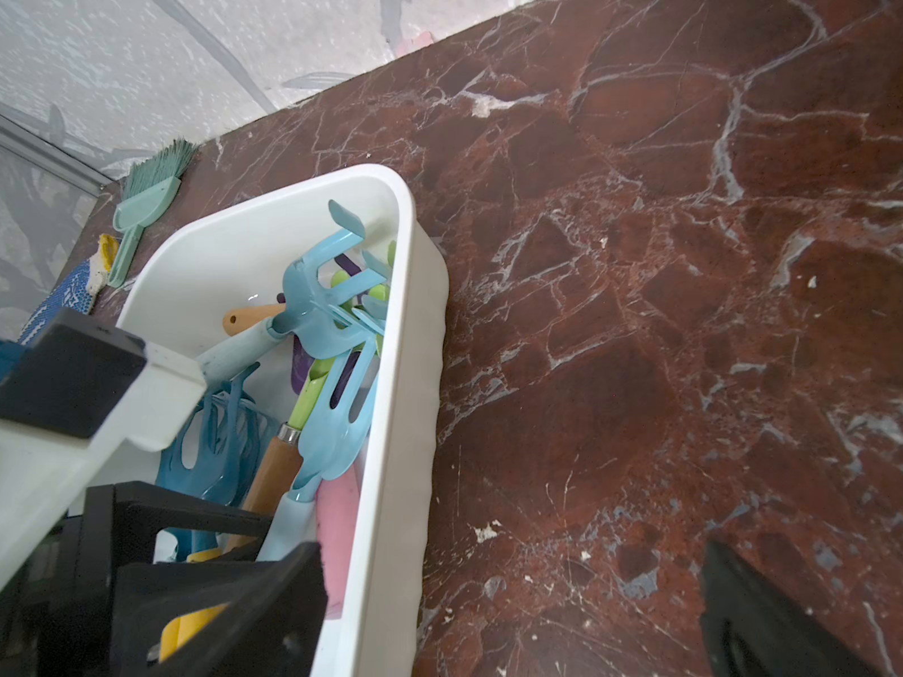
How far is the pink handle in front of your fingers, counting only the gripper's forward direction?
91 mm.
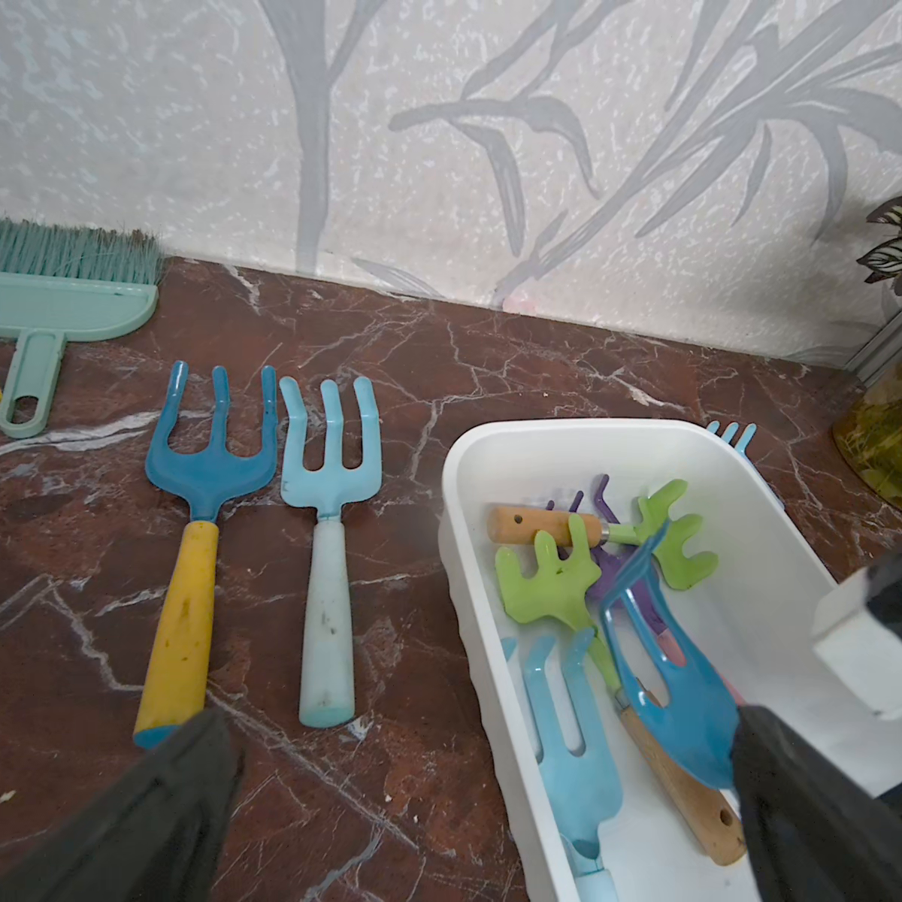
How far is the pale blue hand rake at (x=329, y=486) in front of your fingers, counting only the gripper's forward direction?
215 mm.
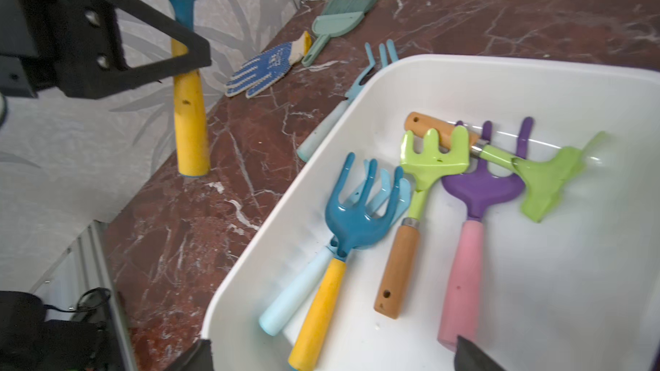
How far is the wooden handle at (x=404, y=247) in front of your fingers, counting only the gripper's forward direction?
127 mm.
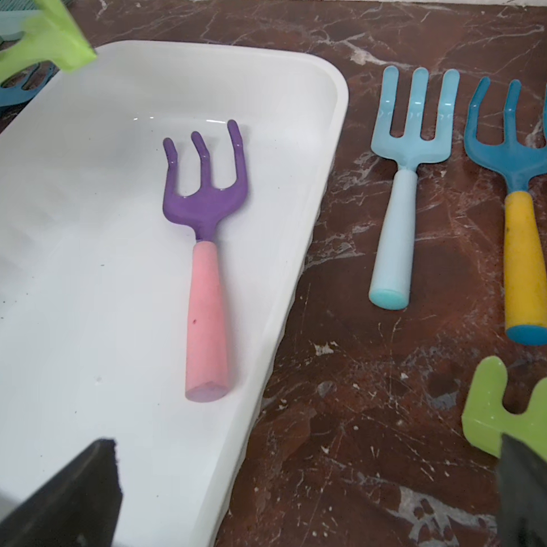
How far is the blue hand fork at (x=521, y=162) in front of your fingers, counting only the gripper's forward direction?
229 mm.
